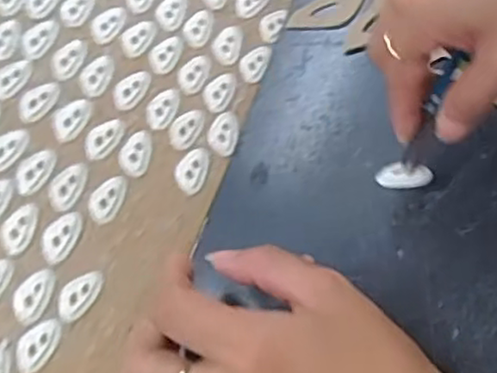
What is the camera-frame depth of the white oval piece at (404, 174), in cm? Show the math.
Opposite edges: (375, 176), (434, 176)
Physical span across the view: about 2.9 cm
Span in pixels = 434 - 375 = 59 px
Focal length: about 670 px
Distance from the camera = focal length * physical span / span in pixels = 670 * 2.9 / 59 = 32.9 cm
